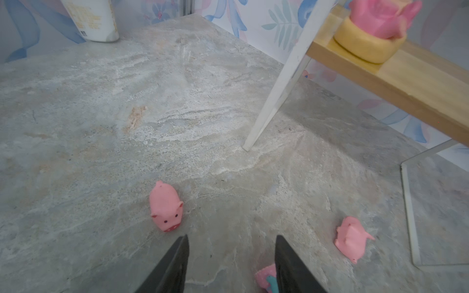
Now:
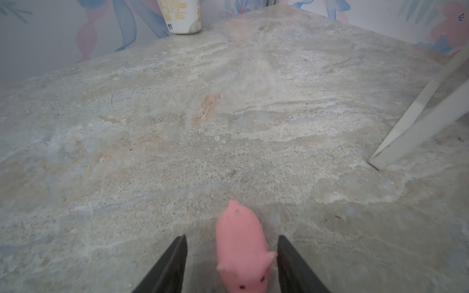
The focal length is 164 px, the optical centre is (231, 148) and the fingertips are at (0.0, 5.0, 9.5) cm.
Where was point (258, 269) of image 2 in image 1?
[173, 211]
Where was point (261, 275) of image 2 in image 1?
[175, 213]
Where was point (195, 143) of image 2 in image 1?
[128, 148]
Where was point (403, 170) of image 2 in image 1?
[259, 149]
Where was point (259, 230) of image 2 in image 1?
[174, 193]
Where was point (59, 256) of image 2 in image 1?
[27, 244]
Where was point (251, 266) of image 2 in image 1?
[169, 210]
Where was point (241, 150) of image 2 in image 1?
[164, 149]
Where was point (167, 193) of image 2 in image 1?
[111, 187]
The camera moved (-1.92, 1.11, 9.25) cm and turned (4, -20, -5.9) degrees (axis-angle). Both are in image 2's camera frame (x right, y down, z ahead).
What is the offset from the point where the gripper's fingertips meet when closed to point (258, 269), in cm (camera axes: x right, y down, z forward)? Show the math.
Same point in image 1: (173, 211)
Lens distortion: small
With the camera's turn undone = (173, 211) rotated by (-4, 20, 5.9) degrees = (225, 217)
Shift in y = 217 − 269 = -52 px
Pixels from centre = 217 − 148 = 69 px
Depth = (focal length × move down − pixels from centre × move ahead) ÷ shift = (164 × 1.11 − 69 × 9.25) ÷ (-52) = (182.04 − 638.25) ÷ (-52) = -456.21 ÷ (-52) = 8.8 cm
Right of the camera ≈ 1.5 cm
Down from the camera ≈ 6.1 cm
From the fingertips = (right, down, depth) − fingertips = (1.5, 6.1, 8.8) − (0.0, 5.0, 9.5) = (1.5, 1.1, -0.7) cm
Between the fingers? yes
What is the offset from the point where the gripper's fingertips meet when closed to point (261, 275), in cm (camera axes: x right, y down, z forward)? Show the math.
Same point in image 1: (175, 213)
Lens distortion: small
With the camera's turn undone = (175, 213) rotated by (-4, 20, 5.9) degrees = (227, 219)
Shift in y = 219 − 275 = -56 px
Pixels from centre = 219 − 148 = 71 px
Depth = (focal length × move down − pixels from centre × move ahead) ÷ shift = (164 × 1.11 − 71 × 9.25) ÷ (-56) = (182.04 − 656.75) ÷ (-56) = -474.71 ÷ (-56) = 8.5 cm
Right of the camera ≈ 1.6 cm
Down from the camera ≈ 6.1 cm
From the fingertips = (right, down, depth) − fingertips = (1.6, 6.1, 8.5) − (0.0, 5.0, 9.5) = (1.6, 1.1, -1.0) cm
Between the fingers? yes
